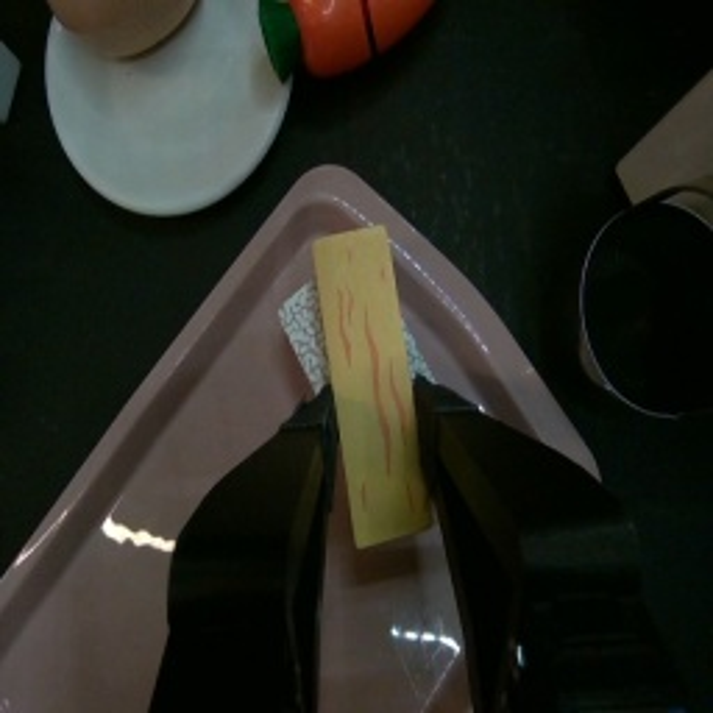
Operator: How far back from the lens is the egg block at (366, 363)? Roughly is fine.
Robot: 14 cm
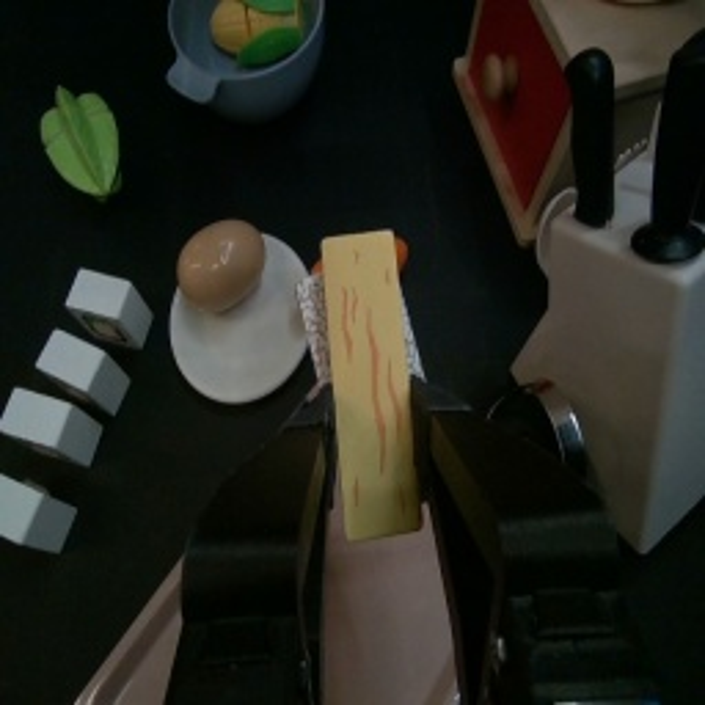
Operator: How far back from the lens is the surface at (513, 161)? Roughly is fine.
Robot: 33 cm
